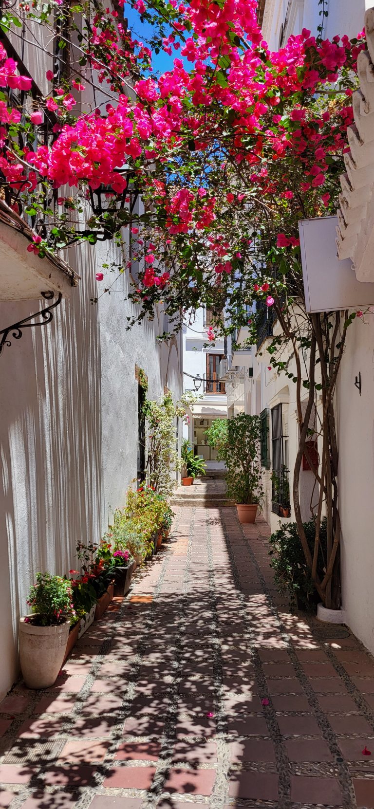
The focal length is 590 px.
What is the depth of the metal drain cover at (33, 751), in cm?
317.0
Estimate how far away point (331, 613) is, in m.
5.48
